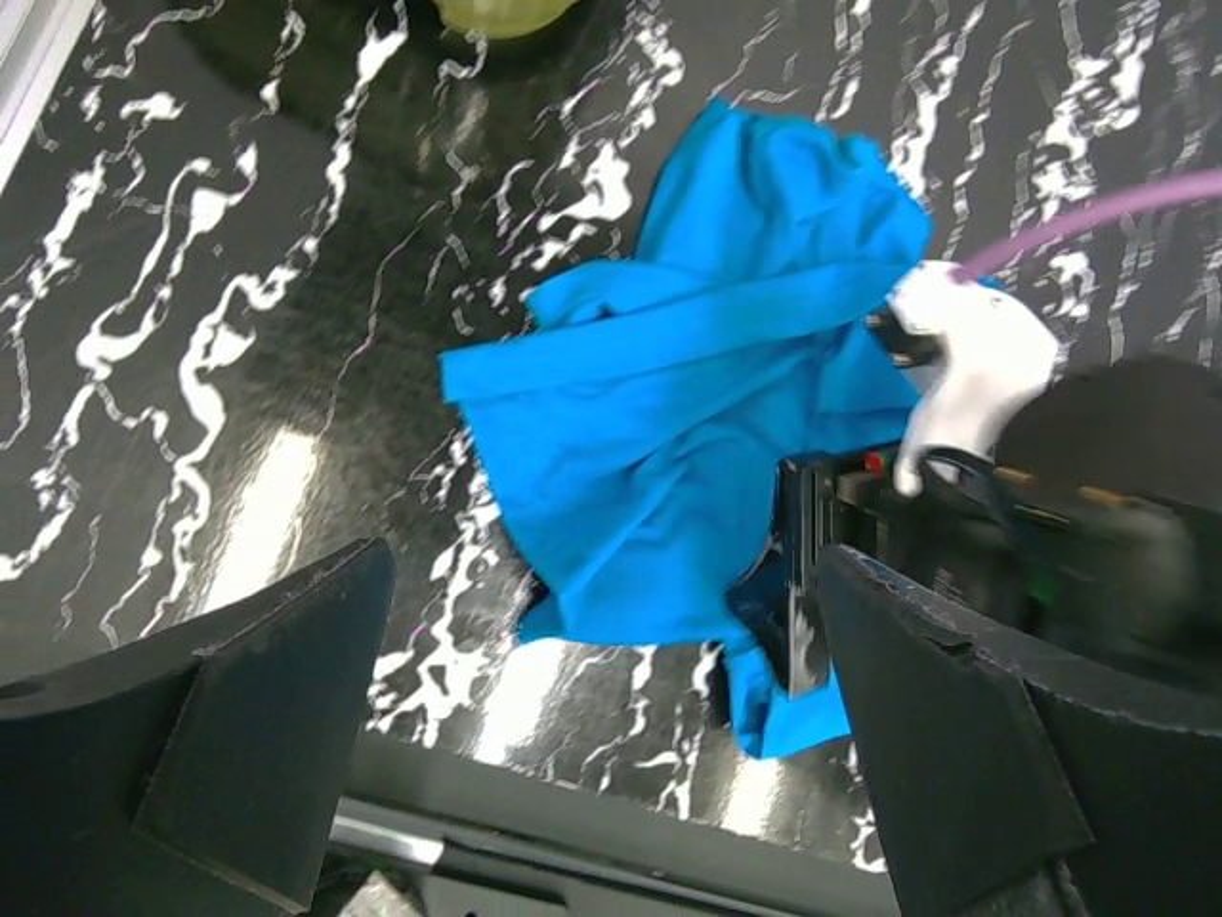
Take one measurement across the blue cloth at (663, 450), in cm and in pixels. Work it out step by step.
Real size ≈ 27.9 cm
Edges: (625, 642), (733, 110)
Size in pixels = √((733 − 625)² + (642 − 110)²) = 543 px
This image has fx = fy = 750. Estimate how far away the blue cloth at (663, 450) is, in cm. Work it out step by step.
Depth = focal length × real size / size in pixels = 750 × 27.9 / 543 = 38.5 cm
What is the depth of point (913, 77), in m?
0.43
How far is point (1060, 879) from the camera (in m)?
0.07
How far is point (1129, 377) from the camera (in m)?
0.18
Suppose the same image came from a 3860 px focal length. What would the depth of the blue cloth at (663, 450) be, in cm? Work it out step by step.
Depth = focal length × real size / size in pixels = 3860 × 27.9 / 543 = 198.3 cm
